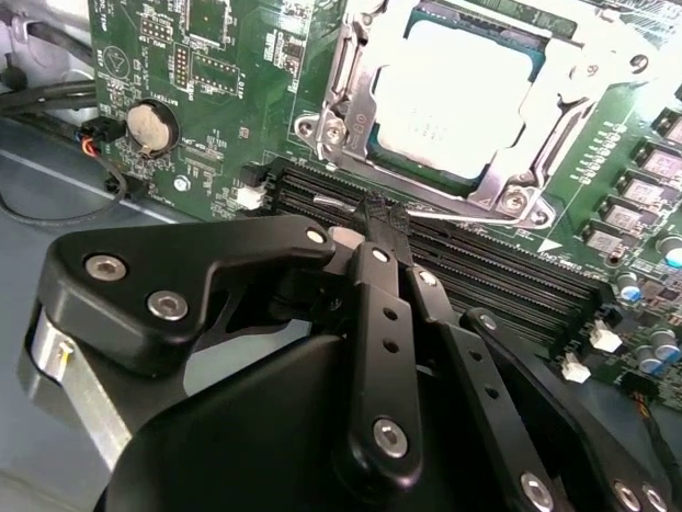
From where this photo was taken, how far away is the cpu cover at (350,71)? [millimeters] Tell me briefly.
I'd say 146 mm.
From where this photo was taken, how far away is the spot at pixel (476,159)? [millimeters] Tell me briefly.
I'd say 148 mm.
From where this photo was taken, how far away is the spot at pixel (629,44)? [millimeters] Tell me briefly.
I'd say 123 mm.
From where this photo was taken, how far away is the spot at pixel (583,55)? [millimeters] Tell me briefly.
I'd say 125 mm.
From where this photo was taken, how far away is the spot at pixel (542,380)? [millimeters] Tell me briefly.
I'd say 101 mm.
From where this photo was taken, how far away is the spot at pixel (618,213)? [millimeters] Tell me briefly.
I'd say 144 mm.
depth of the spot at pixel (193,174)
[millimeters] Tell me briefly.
197 mm, roughly.
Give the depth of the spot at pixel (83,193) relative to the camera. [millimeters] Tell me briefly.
It's about 206 mm away.
